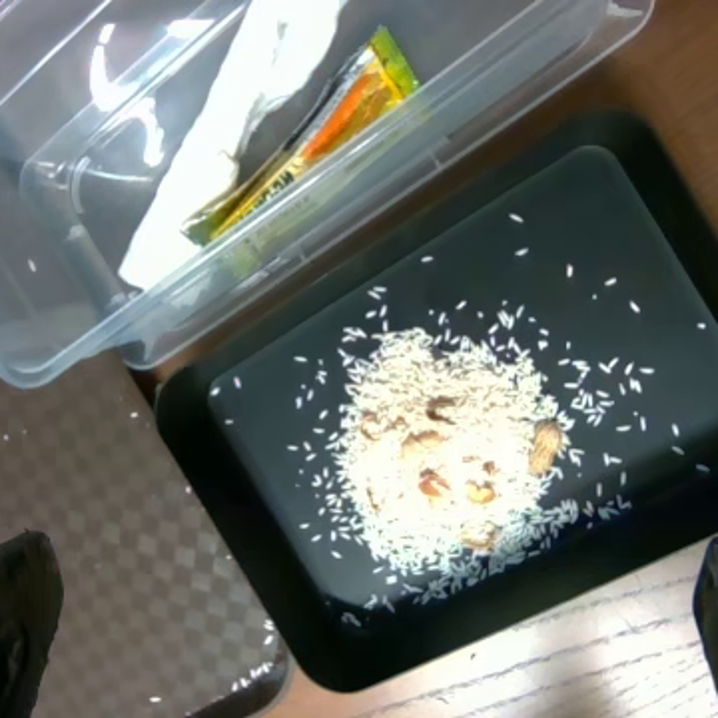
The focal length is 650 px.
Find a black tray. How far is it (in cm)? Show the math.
Location: (585, 202)
Opposite edges: (381, 241), (591, 587)
Apparent size = √((591 − 381)² + (587 − 241)²) = 405 px
Real size ≈ 19.9 cm
Distance = focal length × real size ÷ apparent size = 650 × 19.9 ÷ 405 = 31.9 cm
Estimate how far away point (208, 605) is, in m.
0.38
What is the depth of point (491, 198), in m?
0.32
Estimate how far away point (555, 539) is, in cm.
32.8
